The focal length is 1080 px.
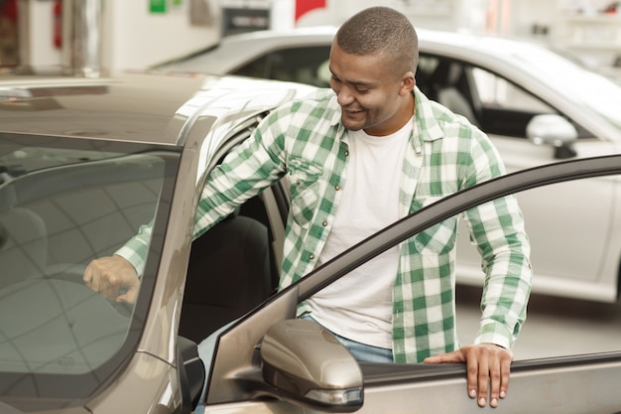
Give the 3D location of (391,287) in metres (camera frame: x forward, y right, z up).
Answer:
(2.35, 0.18, -0.17)

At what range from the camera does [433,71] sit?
19.6ft

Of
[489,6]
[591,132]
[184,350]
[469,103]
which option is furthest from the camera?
[489,6]

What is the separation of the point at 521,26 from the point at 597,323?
820cm

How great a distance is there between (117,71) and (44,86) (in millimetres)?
525

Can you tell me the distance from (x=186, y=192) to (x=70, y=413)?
0.55 m

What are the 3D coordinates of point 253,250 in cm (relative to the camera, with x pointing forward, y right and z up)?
(272, -14, -11)

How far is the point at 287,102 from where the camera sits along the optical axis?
8.70ft

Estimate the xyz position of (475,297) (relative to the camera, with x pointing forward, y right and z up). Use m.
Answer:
(5.36, 0.82, -0.45)

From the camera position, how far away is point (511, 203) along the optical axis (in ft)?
7.50

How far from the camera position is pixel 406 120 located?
246cm

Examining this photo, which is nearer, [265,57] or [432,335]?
[432,335]

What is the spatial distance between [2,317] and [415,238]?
85 cm

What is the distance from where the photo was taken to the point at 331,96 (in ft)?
8.39

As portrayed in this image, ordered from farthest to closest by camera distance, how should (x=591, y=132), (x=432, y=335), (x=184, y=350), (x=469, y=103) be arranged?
(x=469, y=103)
(x=591, y=132)
(x=432, y=335)
(x=184, y=350)

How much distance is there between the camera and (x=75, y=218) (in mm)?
2172

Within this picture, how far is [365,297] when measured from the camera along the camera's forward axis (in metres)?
2.35

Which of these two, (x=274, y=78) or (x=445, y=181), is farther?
(x=274, y=78)

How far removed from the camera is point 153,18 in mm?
11531

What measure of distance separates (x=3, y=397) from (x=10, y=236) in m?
0.51

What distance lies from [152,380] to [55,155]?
66 cm

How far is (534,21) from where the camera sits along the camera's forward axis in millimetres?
12773

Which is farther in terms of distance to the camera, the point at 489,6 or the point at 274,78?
the point at 489,6
